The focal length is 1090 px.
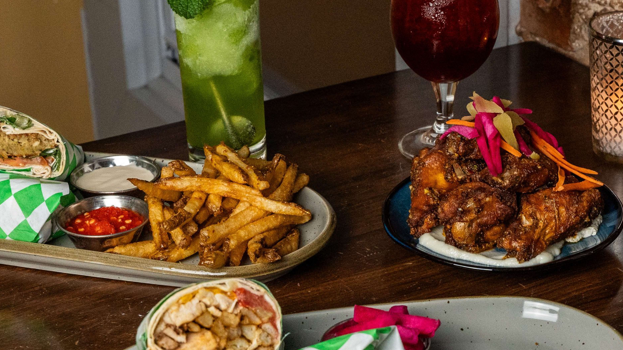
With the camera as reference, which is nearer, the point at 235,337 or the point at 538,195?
the point at 235,337

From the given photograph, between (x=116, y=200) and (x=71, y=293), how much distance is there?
0.42 ft

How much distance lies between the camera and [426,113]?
1.40 m

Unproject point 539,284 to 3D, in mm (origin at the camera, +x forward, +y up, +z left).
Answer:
(1017, -104, -215)

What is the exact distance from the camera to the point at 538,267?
1014 mm

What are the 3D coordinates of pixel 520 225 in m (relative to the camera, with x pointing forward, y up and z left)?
(1.02, -0.05, -0.20)

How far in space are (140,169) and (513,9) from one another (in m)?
0.71

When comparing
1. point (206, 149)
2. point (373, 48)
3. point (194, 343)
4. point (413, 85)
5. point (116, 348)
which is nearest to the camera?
point (194, 343)

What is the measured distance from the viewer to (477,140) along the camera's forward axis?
1.07m

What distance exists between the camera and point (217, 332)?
81 cm

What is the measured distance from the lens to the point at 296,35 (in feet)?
7.77

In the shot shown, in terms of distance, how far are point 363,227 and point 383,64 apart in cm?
101

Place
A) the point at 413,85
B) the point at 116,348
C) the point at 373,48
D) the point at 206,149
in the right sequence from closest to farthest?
1. the point at 116,348
2. the point at 206,149
3. the point at 413,85
4. the point at 373,48

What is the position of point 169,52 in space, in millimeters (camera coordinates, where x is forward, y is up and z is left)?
(2692, 297, 342)

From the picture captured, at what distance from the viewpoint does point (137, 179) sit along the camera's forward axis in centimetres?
111

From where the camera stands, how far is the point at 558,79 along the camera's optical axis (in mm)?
1490

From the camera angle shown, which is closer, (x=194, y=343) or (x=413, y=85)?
(x=194, y=343)

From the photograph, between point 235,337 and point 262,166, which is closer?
point 235,337

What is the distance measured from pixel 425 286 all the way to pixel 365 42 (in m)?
1.20

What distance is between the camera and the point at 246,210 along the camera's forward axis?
3.48 ft

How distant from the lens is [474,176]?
1.07 meters

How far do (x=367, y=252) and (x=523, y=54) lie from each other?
2.02 feet

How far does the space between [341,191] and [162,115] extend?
4.77 feet
